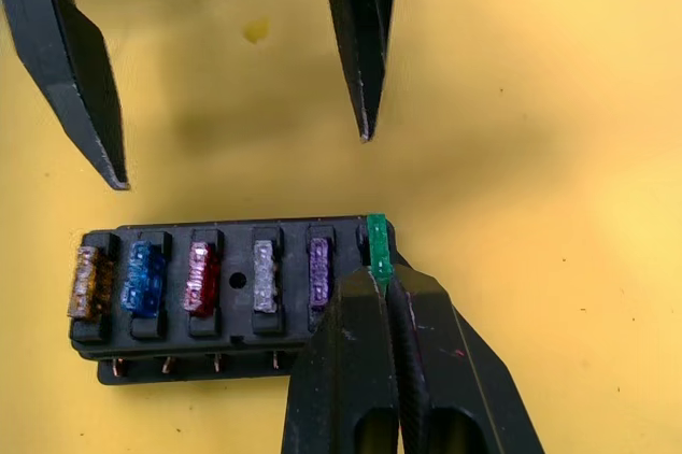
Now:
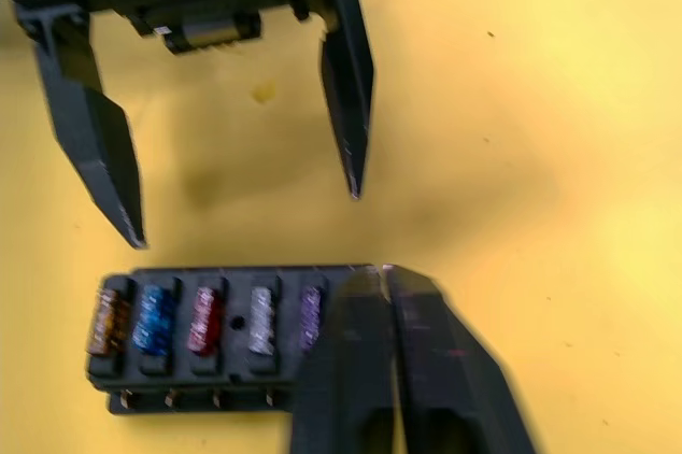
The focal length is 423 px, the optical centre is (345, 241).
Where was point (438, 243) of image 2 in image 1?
[452, 197]
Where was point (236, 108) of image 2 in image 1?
[227, 47]
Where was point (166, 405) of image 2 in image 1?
[162, 372]
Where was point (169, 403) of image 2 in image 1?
[165, 371]
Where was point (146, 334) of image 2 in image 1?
[135, 294]
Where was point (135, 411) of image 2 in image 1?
[126, 380]
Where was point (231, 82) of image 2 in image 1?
[222, 18]
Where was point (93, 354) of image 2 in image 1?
[75, 318]
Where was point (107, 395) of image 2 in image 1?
[95, 363]
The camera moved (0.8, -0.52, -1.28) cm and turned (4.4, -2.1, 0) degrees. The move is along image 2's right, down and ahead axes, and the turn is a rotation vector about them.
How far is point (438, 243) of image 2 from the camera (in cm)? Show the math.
In image 1: (452, 197)
Lens distortion: small
With the camera's turn undone = (452, 197) rotated by (-4.4, 2.1, 0) degrees = (468, 229)
Parallax in x = 468 − 438 = 30 px
Pixels from centre = 468 − 345 = 123 px
Depth = (focal length × move right − pixels from centre × move ahead) ÷ parallax = (423 × 0.8 − 123 × (-1.28)) ÷ 30 = (338.4 − (-157.44)) ÷ 30 = 495.84 ÷ 30 = 16.5 cm
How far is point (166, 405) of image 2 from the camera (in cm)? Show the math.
In image 1: (162, 372)
Lens distortion: small
With the camera's turn undone = (162, 372) rotated by (-4.4, 2.1, 0) degrees = (175, 406)
Parallax in x = 175 − 166 = 9 px, too small to triangulate
Estimated depth ≈ 13.3 cm
